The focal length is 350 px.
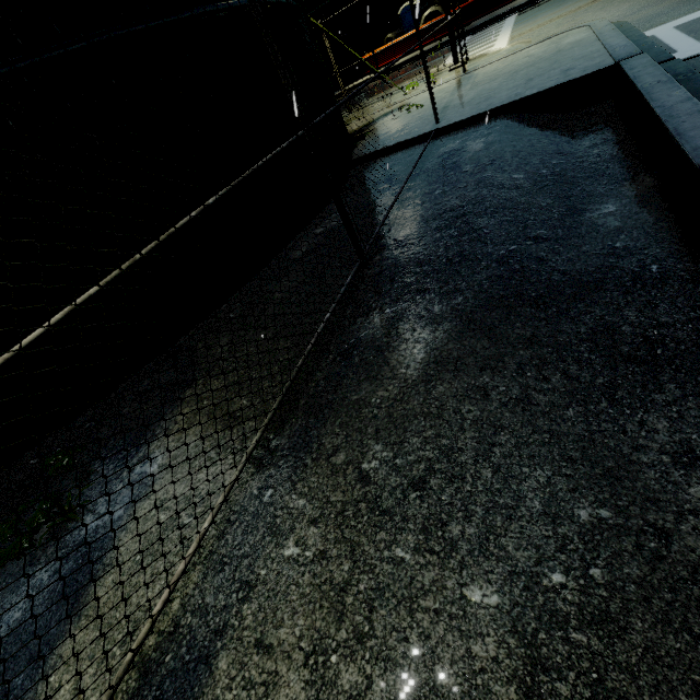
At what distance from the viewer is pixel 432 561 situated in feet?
5.46

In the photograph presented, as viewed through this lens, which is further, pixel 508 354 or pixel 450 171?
pixel 450 171

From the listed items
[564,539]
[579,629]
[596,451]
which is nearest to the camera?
[579,629]

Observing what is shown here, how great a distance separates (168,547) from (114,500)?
3.02ft

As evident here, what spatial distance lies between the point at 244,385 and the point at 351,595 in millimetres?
2094

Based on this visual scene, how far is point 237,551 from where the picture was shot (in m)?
2.07

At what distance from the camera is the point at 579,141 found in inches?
198

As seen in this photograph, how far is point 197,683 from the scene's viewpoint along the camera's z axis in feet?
5.44

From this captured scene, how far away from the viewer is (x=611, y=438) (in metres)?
1.98

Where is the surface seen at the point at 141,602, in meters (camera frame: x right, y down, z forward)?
(-1.24, 1.50, 2.08)

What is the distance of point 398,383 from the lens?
100 inches

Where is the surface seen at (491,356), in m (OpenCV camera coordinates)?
(1.00, 0.04, 2.46)

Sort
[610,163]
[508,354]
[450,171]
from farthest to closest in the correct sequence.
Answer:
[450,171] > [610,163] > [508,354]

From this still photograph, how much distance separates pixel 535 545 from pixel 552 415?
0.78m

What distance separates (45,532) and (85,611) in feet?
2.84

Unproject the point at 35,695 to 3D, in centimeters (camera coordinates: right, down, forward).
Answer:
(-173, 190, 193)

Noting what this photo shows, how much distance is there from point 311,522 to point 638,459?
183cm

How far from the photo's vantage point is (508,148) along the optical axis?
5164mm

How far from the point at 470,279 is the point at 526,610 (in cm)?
240

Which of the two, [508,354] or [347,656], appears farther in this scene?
[508,354]

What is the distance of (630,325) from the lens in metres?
2.41

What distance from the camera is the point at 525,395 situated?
2.21 meters

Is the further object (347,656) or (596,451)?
(596,451)
